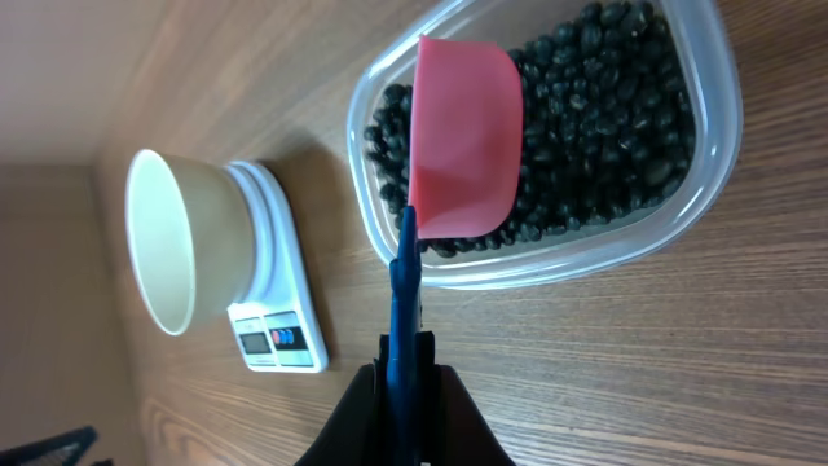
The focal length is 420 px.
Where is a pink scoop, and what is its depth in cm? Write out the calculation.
Location: (467, 105)
Edge pixels: (462, 236), (470, 44)
Size in pixels = sqrt((470 - 462)^2 + (236 - 44)^2) = 192 px
Physical size ≈ 6.3 cm
Distance from the camera = focal length * physical size / size in pixels = 420 * 6.3 / 192 = 13.8 cm
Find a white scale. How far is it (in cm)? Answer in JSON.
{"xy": [274, 322], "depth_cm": 41.4}
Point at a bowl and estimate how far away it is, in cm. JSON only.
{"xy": [501, 21], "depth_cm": 18.4}
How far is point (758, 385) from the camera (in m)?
0.178
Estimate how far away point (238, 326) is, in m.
0.471
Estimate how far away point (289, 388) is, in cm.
45.5
